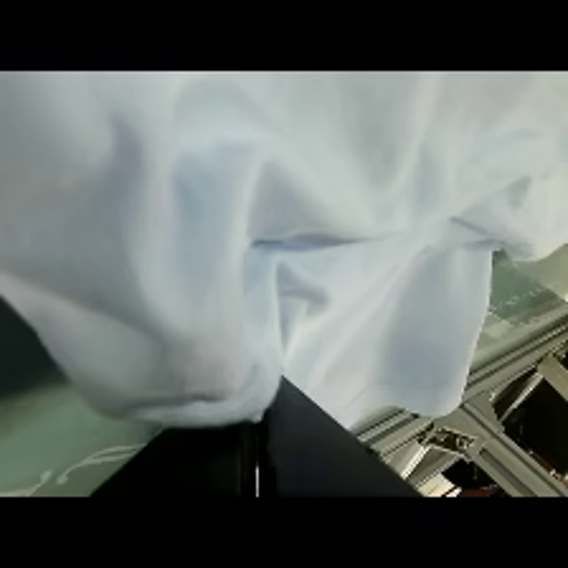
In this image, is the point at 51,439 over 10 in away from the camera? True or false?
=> false
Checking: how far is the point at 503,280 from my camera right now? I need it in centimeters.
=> 32.0 cm
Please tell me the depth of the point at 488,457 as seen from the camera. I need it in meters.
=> 0.389 m
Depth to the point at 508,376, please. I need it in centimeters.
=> 47.8 cm
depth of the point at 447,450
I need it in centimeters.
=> 39.7 cm
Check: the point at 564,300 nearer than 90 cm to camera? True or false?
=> true
